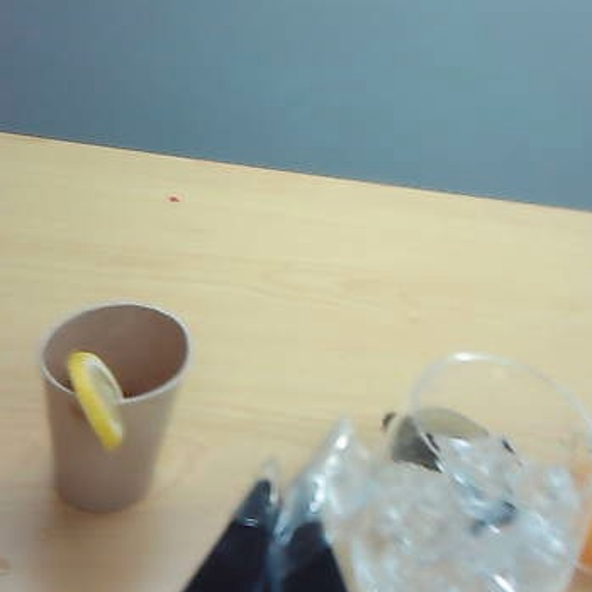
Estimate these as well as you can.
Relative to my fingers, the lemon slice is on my left.
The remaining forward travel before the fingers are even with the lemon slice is 19.7 centimetres.
